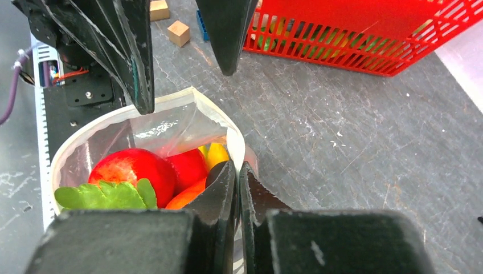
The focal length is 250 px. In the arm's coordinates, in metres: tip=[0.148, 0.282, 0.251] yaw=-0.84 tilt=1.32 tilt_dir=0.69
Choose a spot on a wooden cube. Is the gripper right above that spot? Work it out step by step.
Wooden cube: at (178, 29)
Going straight down, the gripper lands at: (237, 165)
Gap right in the image ≈ -0.085 m
Gap up in the image ≈ 0.328 m
Image right, in the arm's axes = (cos(yaw), sin(yaw)) = (cos(-0.84), sin(-0.84)) = (0.667, -0.745)
Image up, in the arm's axes = (-sin(yaw), cos(yaw)) = (0.745, 0.667)
Move = gap right × image right + gap up × image up = -0.085 × (0.667, -0.745) + 0.328 × (0.745, 0.667) = (0.188, 0.282) m
New position = tip + move = (0.148, 0.282) + (0.188, 0.282) = (0.336, 0.564) m
Length of the move = √(0.188² + 0.282²) = 0.339 m
Lined up (within 0.02 m)? 0.339 ≥ 0.02, so no
